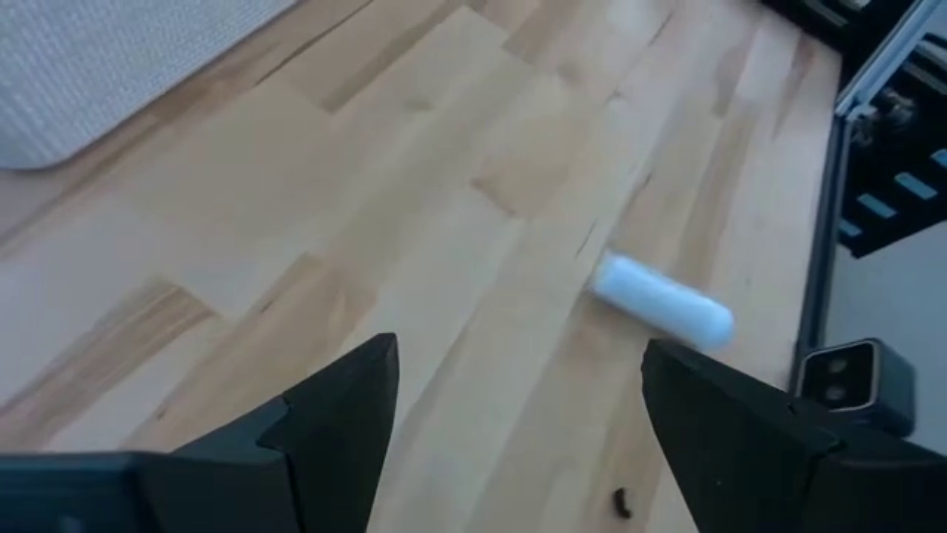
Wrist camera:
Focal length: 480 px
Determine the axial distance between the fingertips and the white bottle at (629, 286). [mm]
Roughly 144mm.
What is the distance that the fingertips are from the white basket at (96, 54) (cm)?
Something like 23.2cm.
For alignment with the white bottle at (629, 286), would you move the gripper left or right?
The white bottle at (629, 286)? right.
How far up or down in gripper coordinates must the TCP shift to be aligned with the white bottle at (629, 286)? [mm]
It's 41mm down in the gripper's frame.
